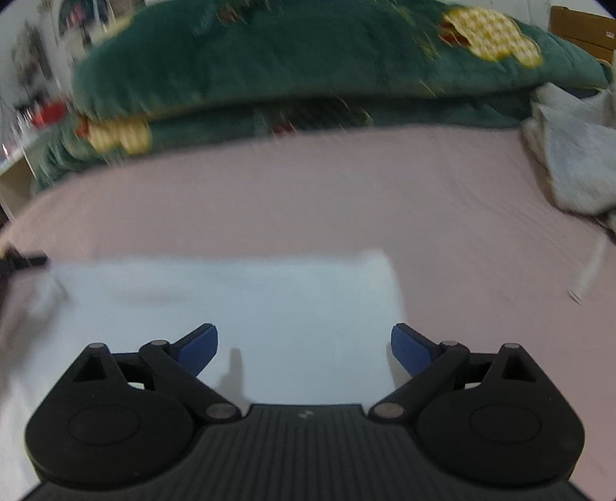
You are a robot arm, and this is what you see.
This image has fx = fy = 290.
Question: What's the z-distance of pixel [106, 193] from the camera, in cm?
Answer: 43.1 cm

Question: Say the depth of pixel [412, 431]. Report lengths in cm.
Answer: 5.1 cm

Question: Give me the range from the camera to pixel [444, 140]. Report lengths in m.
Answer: 0.404 m

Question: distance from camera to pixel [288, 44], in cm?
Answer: 38.2 cm

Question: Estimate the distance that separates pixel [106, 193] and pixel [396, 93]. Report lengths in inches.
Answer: 21.8 in

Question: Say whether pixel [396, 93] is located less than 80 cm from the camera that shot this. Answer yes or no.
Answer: yes

